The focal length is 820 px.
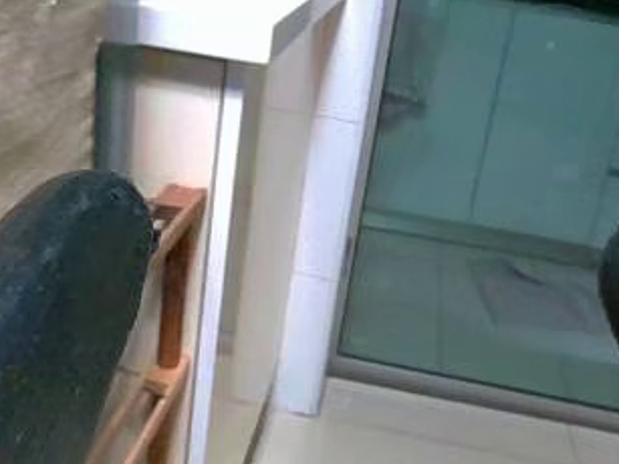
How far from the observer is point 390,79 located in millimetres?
1161

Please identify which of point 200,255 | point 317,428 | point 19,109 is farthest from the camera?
point 317,428

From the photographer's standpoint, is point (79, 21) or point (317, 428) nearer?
point (79, 21)

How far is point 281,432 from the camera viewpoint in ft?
3.965

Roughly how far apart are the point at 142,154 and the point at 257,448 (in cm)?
60.4

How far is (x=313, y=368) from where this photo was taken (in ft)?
3.869

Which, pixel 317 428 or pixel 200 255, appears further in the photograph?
pixel 317 428

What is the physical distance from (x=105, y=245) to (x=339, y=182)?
100.3 centimetres

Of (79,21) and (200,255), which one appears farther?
(200,255)

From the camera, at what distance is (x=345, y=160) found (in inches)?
42.50

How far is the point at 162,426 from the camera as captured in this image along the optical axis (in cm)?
78.2

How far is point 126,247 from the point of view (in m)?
0.098

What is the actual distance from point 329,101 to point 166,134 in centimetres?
39.9

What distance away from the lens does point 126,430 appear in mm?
727

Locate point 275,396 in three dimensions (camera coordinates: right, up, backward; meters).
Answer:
(-0.050, -0.234, -1.204)

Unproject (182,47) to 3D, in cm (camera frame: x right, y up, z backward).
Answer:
(-10.1, 14.8, -63.9)

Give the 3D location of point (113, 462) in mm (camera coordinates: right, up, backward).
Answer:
(-166, -194, -715)

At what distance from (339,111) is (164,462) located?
49.2 centimetres

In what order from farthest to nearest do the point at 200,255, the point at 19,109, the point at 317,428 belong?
the point at 317,428
the point at 200,255
the point at 19,109

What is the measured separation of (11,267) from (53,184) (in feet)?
0.065

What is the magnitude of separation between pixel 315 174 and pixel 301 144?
3.34 inches

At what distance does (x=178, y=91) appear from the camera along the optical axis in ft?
2.214

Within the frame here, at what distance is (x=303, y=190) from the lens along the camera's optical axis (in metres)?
1.076
